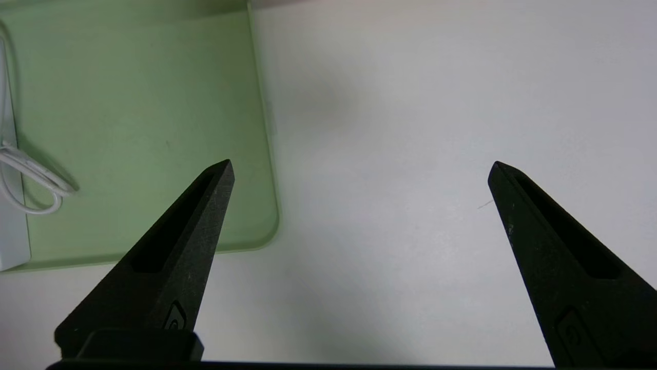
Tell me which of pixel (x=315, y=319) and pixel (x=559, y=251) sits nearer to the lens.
pixel (x=559, y=251)
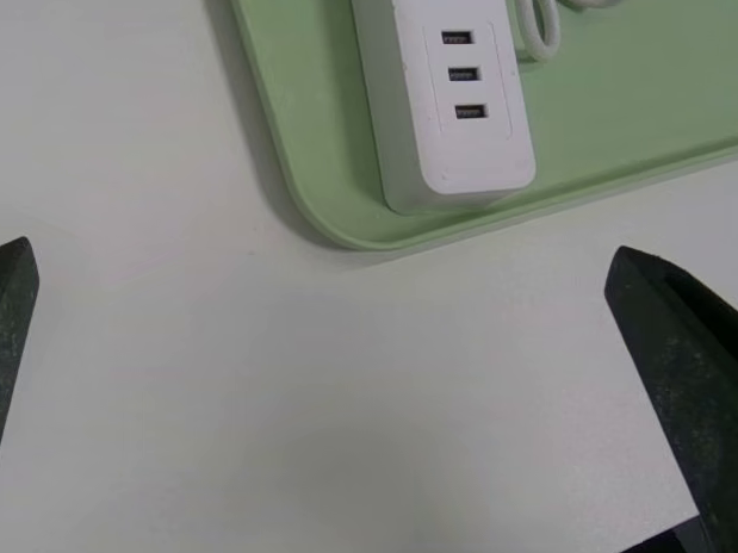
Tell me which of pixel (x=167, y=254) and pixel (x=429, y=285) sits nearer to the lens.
pixel (x=167, y=254)
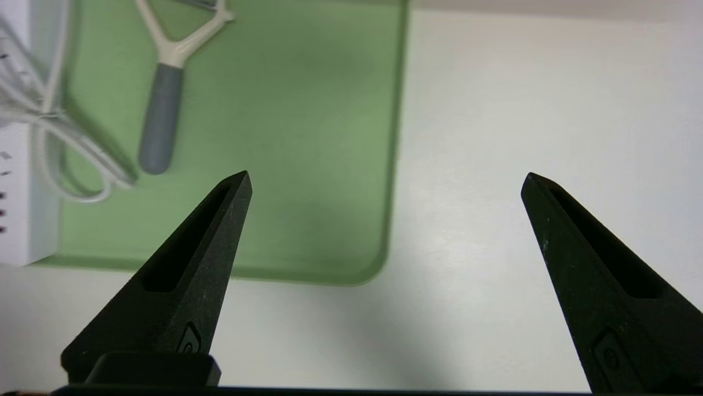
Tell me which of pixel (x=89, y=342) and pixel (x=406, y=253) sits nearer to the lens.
pixel (x=89, y=342)
